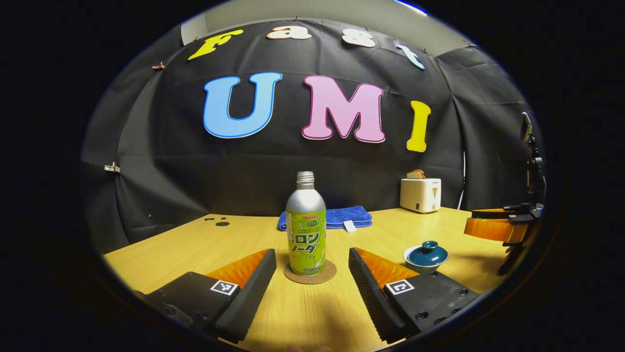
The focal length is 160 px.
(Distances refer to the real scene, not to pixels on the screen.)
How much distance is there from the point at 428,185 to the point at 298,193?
2.023 ft

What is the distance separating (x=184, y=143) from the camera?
444 mm

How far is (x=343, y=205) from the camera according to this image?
0.64 meters

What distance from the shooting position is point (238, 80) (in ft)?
1.46

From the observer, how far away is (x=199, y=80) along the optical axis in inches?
15.97

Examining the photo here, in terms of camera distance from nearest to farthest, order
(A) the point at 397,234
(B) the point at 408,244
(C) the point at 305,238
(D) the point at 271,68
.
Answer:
(C) the point at 305,238
(B) the point at 408,244
(A) the point at 397,234
(D) the point at 271,68

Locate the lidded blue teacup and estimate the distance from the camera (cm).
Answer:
(426, 254), 15.3 cm

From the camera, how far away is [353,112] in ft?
1.80

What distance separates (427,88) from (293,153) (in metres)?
0.88

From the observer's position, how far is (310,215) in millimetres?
207

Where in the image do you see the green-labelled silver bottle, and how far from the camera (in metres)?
[305, 230], 0.208 metres

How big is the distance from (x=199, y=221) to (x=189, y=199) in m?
0.12

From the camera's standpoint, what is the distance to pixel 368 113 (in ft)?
1.84

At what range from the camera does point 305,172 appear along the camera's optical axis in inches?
8.63

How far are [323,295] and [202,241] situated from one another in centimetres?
34.7

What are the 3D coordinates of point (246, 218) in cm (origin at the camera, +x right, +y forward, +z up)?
(-26.1, 56.7, -18.0)

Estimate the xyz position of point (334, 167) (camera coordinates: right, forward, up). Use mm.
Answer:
(85, 596, 51)

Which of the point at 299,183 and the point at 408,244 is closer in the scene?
the point at 299,183

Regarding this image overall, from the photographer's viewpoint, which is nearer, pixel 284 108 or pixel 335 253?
pixel 335 253
